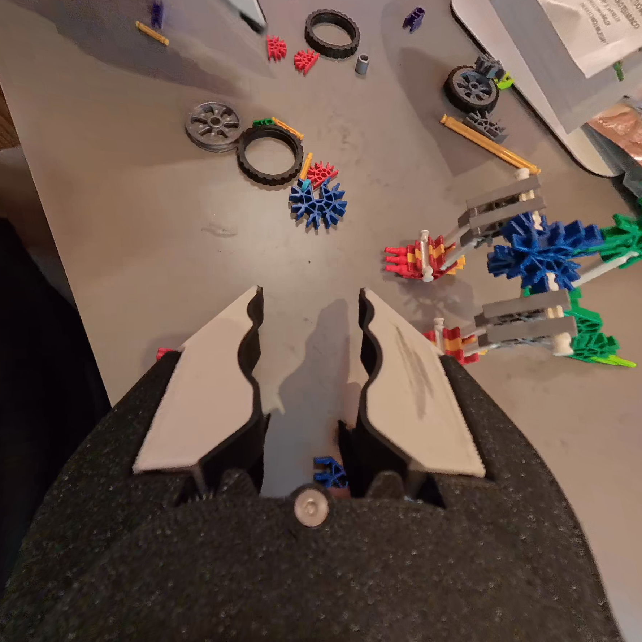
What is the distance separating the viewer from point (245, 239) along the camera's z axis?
7.11 inches

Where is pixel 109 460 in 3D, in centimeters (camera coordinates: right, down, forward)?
(-4.5, 3.0, 6.1)

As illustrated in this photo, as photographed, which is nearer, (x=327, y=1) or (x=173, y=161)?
(x=173, y=161)

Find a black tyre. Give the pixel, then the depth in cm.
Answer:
(270, 155), 20.0 cm

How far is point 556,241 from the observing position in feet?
0.369

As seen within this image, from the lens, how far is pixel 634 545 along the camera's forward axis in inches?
6.69

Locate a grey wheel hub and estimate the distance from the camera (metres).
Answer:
(213, 126), 0.191 metres

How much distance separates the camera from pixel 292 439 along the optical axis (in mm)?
155

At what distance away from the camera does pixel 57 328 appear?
21.4 cm

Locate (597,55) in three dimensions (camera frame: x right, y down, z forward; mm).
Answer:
(130, -125, 141)

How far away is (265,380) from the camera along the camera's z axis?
0.527ft

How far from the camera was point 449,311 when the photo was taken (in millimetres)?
191

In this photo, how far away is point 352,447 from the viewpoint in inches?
6.21

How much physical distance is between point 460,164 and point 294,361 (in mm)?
197

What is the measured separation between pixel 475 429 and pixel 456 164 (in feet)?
0.731

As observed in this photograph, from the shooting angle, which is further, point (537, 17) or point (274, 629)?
point (537, 17)

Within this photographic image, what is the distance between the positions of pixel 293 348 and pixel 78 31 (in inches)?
10.59

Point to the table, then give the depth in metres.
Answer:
(154,237), 0.171 metres

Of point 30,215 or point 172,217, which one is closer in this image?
point 172,217
